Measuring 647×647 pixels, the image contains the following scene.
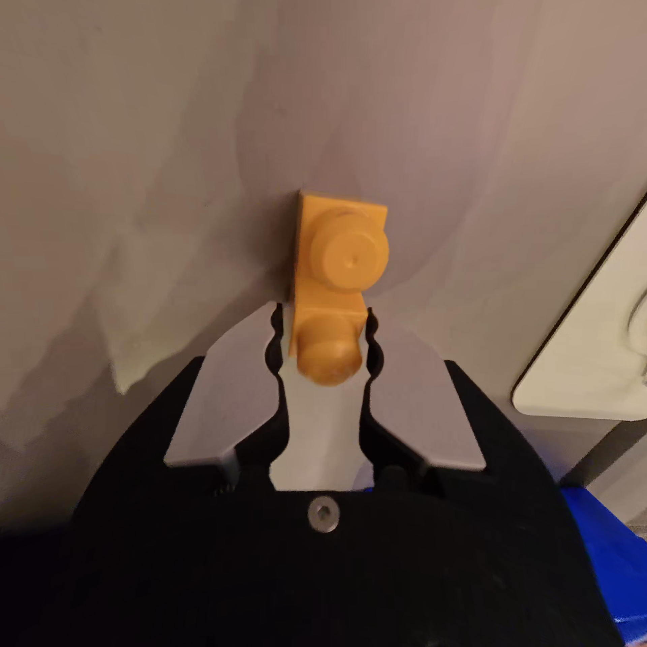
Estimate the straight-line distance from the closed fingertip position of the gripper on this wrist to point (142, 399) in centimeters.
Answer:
13.7

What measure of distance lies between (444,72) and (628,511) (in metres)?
0.562

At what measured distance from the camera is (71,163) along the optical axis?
0.113 m

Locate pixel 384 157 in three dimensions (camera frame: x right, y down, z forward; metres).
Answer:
(0.028, -0.077, 0.125)

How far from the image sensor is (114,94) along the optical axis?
10.4 centimetres

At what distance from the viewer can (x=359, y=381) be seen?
0.193 m

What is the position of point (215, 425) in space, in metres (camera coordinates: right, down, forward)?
(-0.028, 0.026, 0.071)

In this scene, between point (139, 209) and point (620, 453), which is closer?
point (139, 209)

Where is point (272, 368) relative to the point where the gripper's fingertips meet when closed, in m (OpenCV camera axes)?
(-0.020, 0.024, -0.045)

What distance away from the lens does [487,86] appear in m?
0.116

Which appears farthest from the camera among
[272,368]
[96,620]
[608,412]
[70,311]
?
[608,412]

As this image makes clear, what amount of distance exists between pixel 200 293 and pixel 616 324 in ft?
0.897

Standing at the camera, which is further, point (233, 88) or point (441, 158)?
point (441, 158)

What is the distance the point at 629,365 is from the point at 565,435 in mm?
87

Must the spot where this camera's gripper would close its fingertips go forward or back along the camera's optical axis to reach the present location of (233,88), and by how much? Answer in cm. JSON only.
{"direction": "back", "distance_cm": 3.8}

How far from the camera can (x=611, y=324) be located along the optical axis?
0.615 feet

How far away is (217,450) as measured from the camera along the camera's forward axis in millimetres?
65

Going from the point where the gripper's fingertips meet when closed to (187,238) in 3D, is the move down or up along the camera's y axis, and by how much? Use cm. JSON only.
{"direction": "up", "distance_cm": 3.4}

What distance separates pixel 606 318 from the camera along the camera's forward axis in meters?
0.184

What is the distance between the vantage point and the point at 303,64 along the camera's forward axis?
4.17 inches

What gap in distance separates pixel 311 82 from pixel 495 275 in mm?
138

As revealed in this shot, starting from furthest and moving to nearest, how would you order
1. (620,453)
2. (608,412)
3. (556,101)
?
1. (620,453)
2. (608,412)
3. (556,101)

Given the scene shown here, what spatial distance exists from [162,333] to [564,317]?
0.259 m

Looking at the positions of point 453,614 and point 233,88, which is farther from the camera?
point 233,88

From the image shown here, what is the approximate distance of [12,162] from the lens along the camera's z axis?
0.111m

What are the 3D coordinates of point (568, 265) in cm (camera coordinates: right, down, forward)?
(14.9, -3.5, 16.5)

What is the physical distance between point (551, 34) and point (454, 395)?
0.496 feet
